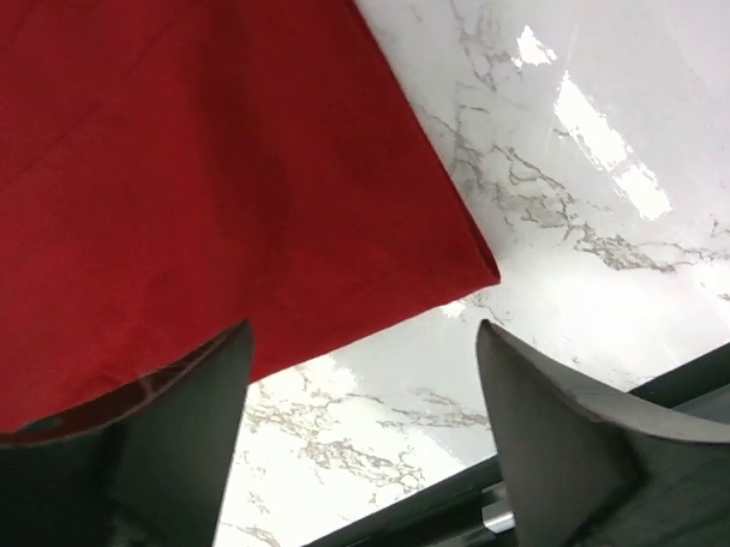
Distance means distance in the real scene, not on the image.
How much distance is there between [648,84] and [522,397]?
0.099 metres

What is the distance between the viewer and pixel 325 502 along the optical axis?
261mm

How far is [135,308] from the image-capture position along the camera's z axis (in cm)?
21.2

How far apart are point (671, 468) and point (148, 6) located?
0.578 feet

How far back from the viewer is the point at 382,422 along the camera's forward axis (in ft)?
0.728

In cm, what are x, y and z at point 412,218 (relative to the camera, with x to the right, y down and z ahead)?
(1.7, -1.9, 16.5)

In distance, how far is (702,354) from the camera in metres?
0.174

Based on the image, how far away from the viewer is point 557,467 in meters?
0.086

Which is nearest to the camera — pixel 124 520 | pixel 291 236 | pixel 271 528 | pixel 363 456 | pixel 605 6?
pixel 124 520

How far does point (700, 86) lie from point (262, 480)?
0.859 feet

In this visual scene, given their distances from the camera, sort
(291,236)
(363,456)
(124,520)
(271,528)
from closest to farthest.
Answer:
(124,520), (291,236), (363,456), (271,528)

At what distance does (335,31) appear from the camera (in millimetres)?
141

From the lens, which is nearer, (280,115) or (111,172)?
(280,115)

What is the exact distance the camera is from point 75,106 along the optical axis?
16.9 centimetres

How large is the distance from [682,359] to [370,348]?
4.77 inches

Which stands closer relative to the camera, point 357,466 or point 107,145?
point 107,145

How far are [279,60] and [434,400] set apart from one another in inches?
5.91

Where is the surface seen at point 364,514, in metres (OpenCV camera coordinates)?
(0.000, 0.134, 0.260)

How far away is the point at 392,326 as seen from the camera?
0.193m

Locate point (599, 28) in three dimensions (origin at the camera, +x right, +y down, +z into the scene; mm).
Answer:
(66, -69, 129)

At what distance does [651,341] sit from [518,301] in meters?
0.052

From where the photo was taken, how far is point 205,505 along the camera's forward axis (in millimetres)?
107

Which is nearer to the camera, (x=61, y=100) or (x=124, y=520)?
(x=124, y=520)
